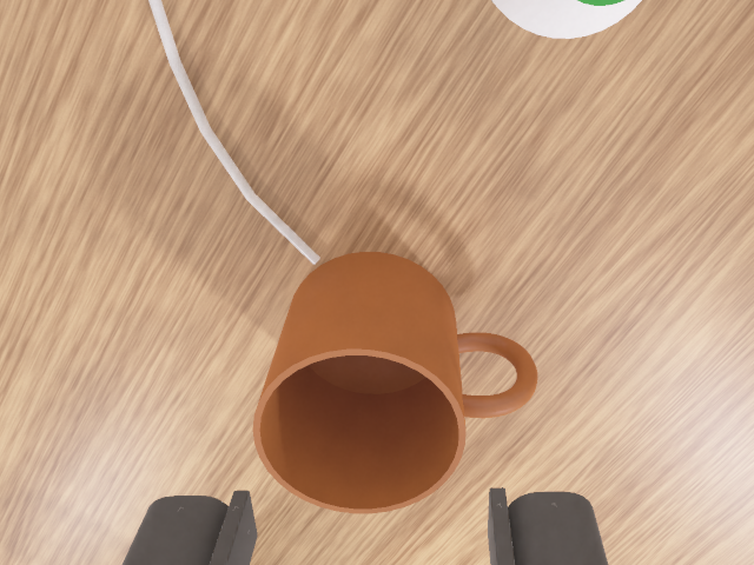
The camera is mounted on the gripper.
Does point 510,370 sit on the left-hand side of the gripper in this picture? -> no
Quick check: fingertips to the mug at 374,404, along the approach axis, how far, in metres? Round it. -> Close to 0.23 m.
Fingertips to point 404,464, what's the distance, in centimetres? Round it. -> Something like 24 cm.
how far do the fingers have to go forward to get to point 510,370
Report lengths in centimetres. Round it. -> Roughly 24 cm.
